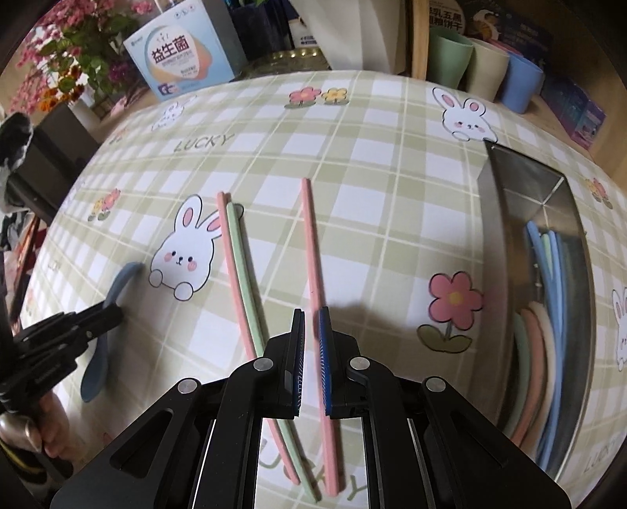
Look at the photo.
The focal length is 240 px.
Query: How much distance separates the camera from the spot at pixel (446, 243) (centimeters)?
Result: 14.8 centimeters.
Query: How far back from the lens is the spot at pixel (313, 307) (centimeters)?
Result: 14.5 centimeters.
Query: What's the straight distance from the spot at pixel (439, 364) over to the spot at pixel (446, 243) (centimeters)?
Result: 8.1 centimeters.
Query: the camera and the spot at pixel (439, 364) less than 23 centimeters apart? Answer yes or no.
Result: Yes.
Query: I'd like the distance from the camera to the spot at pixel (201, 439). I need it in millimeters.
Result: 52 millimeters.
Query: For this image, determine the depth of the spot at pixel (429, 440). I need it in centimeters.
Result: 4.8 centimeters.
